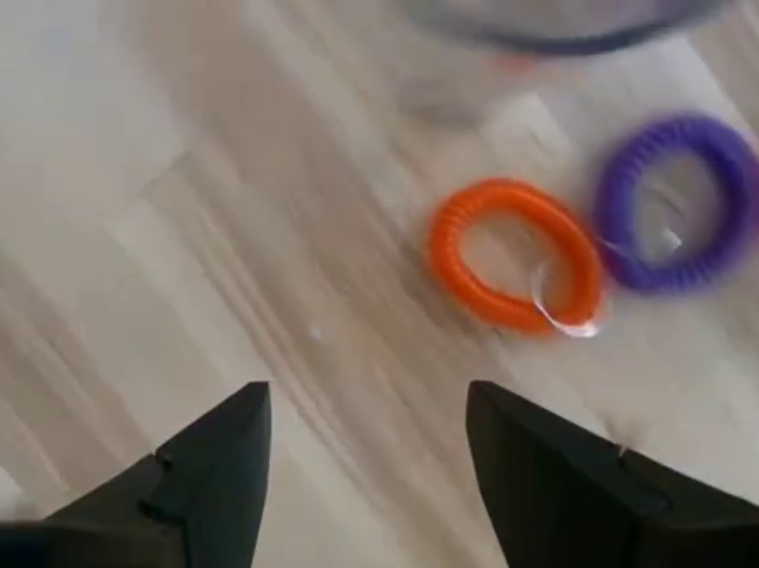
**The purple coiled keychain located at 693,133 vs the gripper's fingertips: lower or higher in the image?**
higher

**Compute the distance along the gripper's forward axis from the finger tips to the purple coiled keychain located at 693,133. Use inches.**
3.1 inches

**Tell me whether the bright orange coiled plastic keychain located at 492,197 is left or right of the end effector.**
right

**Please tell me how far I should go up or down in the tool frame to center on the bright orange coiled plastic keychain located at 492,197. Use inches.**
up 1.1 inches

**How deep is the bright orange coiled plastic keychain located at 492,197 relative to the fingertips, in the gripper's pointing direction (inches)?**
3.0 inches

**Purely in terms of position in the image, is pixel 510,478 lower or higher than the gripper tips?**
lower

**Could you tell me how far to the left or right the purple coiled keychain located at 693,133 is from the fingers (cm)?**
right 10.1 centimetres

